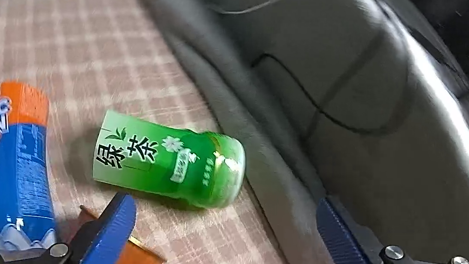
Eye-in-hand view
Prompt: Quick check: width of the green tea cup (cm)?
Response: 5.3 cm.

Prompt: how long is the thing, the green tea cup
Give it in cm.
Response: 11.2 cm.

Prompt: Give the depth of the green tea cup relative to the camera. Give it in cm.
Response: 18.6 cm.

